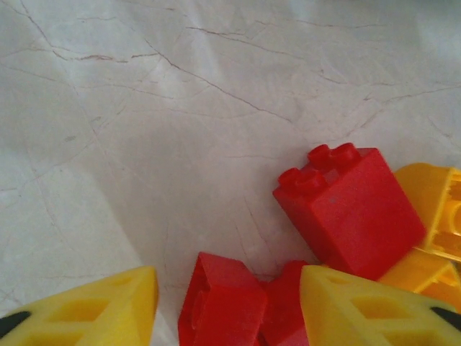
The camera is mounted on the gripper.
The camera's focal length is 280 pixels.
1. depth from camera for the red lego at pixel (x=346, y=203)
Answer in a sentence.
The red lego at pixel (x=346, y=203) is at a depth of 3.6 inches.
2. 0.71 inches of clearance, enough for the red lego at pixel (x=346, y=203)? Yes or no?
no
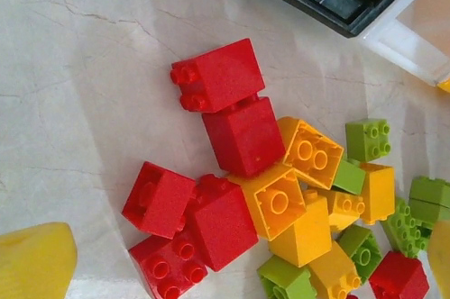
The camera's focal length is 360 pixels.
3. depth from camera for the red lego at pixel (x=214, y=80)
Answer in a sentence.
The red lego at pixel (x=214, y=80) is at a depth of 7.6 inches.
